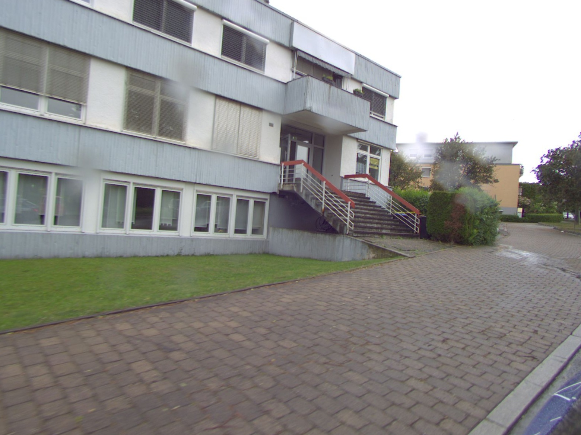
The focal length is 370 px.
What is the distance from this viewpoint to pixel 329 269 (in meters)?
8.09

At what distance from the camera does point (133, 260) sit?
9.91 metres

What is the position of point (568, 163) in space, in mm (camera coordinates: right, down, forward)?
(19308, -3618, 26893)

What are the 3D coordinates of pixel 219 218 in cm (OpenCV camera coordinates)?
(-274, 2, 1401)

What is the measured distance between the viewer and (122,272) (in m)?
7.56

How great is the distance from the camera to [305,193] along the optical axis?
1414 centimetres

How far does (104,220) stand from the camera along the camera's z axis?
11.3 m

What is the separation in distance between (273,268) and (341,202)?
6.23m

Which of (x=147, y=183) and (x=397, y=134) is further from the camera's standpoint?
(x=397, y=134)

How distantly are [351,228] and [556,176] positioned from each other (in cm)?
2339

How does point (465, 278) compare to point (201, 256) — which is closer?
point (465, 278)

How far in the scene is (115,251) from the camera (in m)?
11.2

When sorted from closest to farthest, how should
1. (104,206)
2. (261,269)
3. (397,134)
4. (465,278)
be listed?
(465,278) → (261,269) → (104,206) → (397,134)

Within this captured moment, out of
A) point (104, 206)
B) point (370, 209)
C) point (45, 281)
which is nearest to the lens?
point (45, 281)

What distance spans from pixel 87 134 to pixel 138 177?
1.92 metres

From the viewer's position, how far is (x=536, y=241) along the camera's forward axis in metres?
18.4

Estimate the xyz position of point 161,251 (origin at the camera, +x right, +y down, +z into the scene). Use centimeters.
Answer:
(-433, 110, 1217)

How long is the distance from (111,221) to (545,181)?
1202 inches

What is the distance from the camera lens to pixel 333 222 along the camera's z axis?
12961 millimetres

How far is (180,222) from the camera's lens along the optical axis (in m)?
12.7

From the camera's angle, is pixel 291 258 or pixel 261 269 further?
pixel 291 258

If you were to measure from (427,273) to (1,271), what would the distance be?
8697mm

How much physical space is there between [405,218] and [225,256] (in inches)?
311
